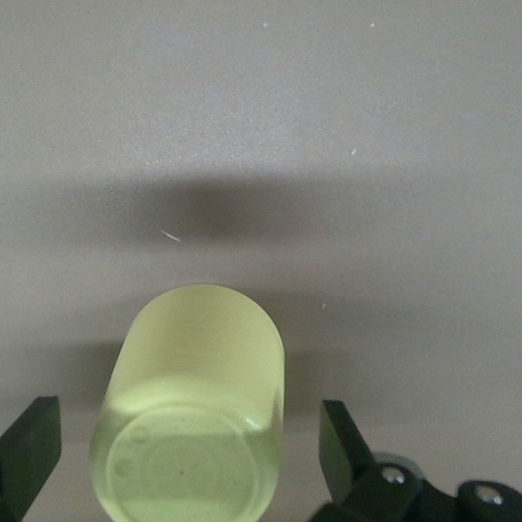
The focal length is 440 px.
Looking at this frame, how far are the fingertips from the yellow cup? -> 0.043 m
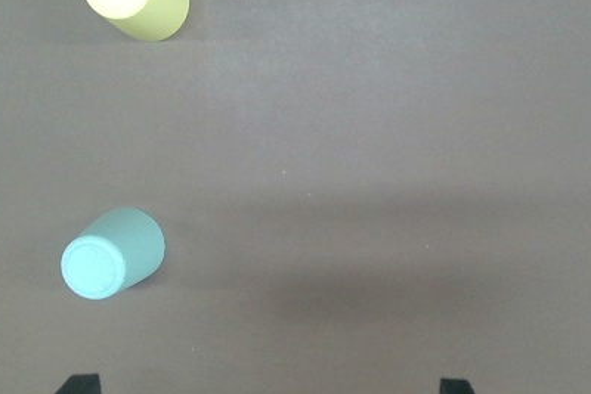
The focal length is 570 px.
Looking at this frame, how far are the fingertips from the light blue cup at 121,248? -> 0.356 m
